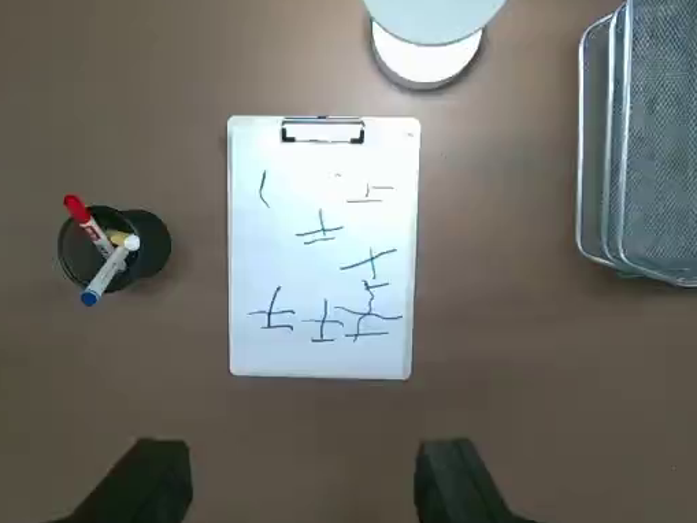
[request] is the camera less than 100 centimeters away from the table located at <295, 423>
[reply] yes
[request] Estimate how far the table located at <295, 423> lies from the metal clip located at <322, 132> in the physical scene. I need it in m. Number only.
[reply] 0.353
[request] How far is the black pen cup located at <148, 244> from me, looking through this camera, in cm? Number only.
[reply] 56.7
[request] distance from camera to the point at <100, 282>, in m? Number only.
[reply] 0.514
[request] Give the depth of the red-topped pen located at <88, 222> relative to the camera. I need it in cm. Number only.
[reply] 51.2
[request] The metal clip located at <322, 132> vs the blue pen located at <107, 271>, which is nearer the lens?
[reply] blue pen
